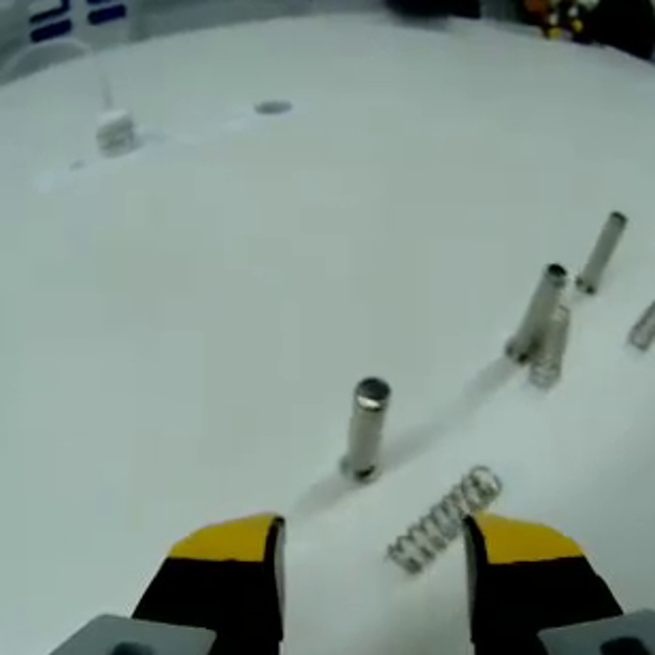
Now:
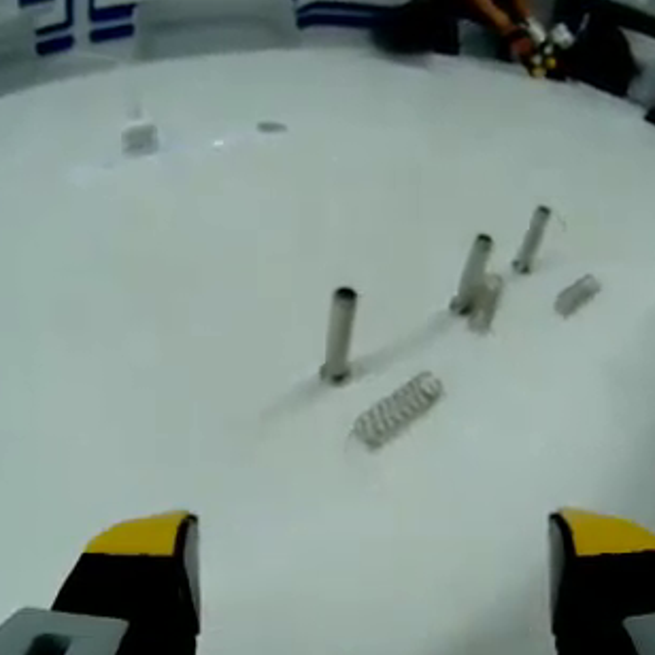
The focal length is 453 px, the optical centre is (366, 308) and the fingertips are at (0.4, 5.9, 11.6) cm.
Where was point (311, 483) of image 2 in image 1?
[337, 623]
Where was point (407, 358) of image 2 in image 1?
[453, 430]
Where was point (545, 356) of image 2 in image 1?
[621, 409]
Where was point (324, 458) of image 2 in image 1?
[355, 586]
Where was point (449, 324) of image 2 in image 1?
[506, 376]
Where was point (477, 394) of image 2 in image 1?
[545, 469]
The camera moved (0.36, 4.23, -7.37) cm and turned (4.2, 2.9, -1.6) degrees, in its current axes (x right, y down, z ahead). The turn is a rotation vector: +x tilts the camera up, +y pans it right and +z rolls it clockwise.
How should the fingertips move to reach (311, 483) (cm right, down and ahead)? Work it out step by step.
In image 1: (337, 623)
Lens distortion: too large to triangulate
Depth: about 19.6 cm
Right of the camera: about -2.5 cm
Down from the camera: about 8.1 cm
From the fingertips = (right, down, depth) - fingertips = (-2.5, 8.1, 19.6) - (0.4, 5.9, 11.6) = (-2.9, 2.2, 8.0) cm
Would the fingertips close on that exact spot? no
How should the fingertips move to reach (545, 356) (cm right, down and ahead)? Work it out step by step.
In image 1: (621, 409)
Lens distortion: too large to triangulate
Depth: about 28.1 cm
Right of the camera: about 11.8 cm
Down from the camera: about 3.1 cm
From the fingertips = (right, down, depth) - fingertips = (11.8, 3.1, 28.1) - (0.4, 5.9, 11.6) = (11.4, -2.8, 16.5) cm
Would the fingertips close on that exact spot? no
